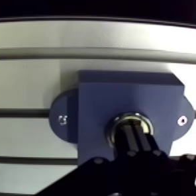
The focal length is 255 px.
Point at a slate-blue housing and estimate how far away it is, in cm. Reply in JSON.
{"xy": [99, 103], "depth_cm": 17.3}
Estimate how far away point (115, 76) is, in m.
0.177
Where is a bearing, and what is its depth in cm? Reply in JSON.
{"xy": [131, 116], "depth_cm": 17.4}
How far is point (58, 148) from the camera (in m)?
0.220
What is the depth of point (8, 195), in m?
0.253
